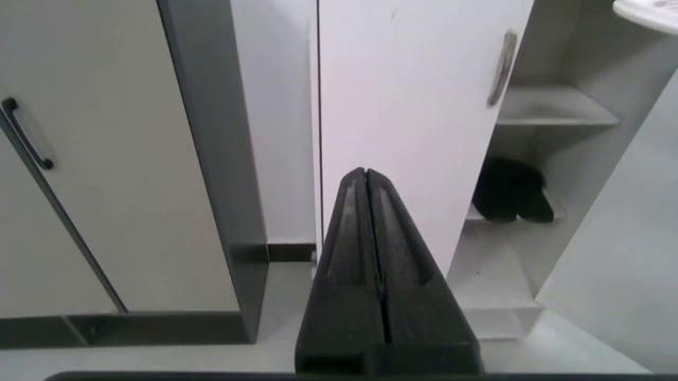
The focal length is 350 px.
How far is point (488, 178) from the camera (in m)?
0.690
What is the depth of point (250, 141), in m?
0.739
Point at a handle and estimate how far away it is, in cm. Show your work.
Pixel: (510, 37)
Opposite edges: (494, 104), (513, 32)
Size in the image = √((513 − 494)² + (104 − 32)²) = 74 px
Real size ≈ 8.3 cm
Depth = focal length × real size ÷ size in the image = 350 × 8.3 ÷ 74 = 39.3 cm
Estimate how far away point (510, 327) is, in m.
0.784
